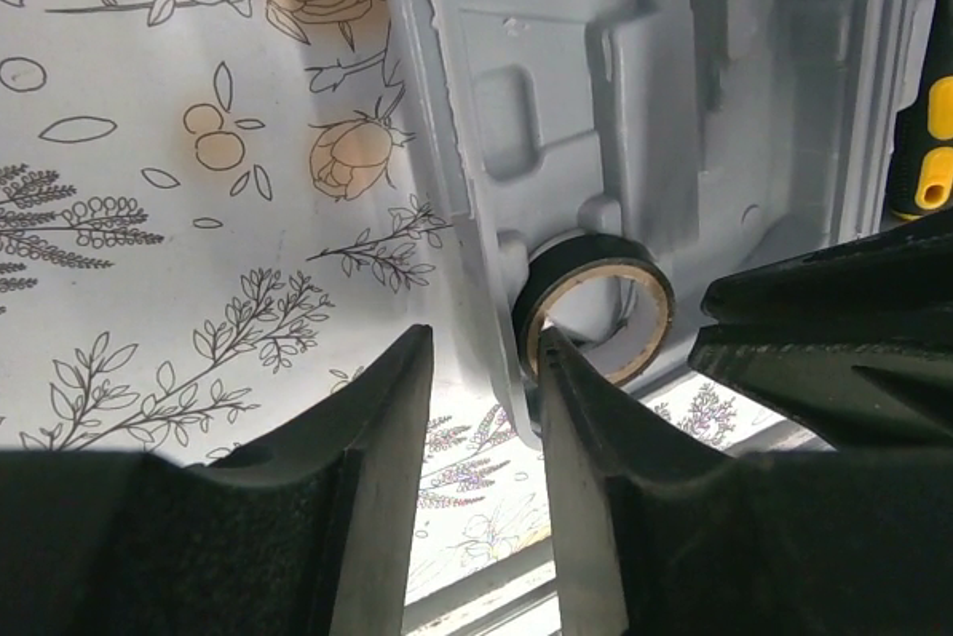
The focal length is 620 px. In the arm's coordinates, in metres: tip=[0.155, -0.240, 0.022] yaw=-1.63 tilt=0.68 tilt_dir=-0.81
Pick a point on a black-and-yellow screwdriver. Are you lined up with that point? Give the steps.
Black-and-yellow screwdriver: pixel (937, 109)
Spot straight below the gripper: (481, 337)
Offset right in the image ≈ 0.154 m
Offset up in the image ≈ 0.045 m
Image right, in the arm's axes = (cos(yaw), sin(yaw)) = (cos(-1.63), sin(-1.63)) = (-0.059, -0.998)
Image up, in the arm's axes = (-sin(yaw), cos(yaw)) = (0.998, -0.059)
Move = offset right × image right + offset up × image up = 0.154 × (-0.059, -0.998) + 0.045 × (0.998, -0.059) = (0.036, -0.156) m
Target = tip + move = (0.155, -0.240) + (0.036, -0.156) = (0.191, -0.396) m
Length of the move = √(0.036² + (-0.156)²) = 0.160 m
Lined up (within 0.02 m)? 0.160 ≥ 0.02, so no
